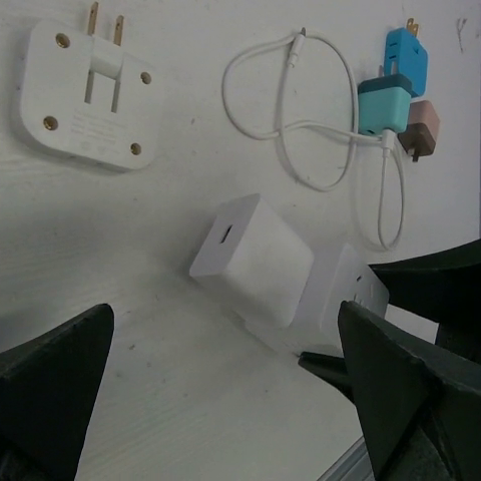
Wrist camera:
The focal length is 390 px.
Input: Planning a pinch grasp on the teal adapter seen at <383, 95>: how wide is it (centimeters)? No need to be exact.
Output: 4 cm.
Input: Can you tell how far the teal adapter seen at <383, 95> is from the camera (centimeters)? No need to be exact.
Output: 33 cm.
